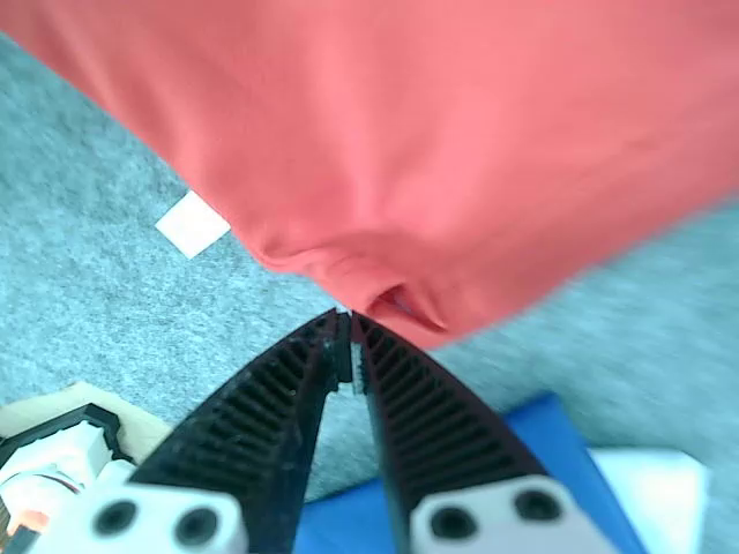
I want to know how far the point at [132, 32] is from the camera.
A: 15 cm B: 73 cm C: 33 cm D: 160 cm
A
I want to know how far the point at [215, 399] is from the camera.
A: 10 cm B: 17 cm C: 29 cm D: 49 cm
A
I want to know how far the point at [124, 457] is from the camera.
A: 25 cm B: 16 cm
A
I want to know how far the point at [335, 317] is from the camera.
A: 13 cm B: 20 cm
A
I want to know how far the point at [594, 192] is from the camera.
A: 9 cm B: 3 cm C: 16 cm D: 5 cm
C
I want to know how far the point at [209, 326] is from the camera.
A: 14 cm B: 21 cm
B
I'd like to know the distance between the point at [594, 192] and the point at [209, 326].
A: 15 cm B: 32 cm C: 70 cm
A
